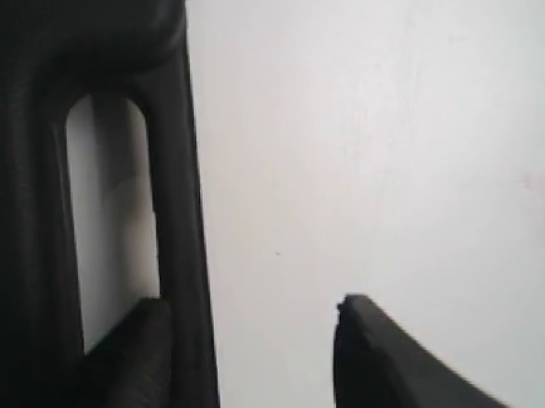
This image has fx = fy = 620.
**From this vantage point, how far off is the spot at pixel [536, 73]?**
0.238m

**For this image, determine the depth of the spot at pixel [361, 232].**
0.225m

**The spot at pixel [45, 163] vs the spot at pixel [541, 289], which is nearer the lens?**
the spot at pixel [45, 163]

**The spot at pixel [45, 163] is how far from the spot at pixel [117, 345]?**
0.071m

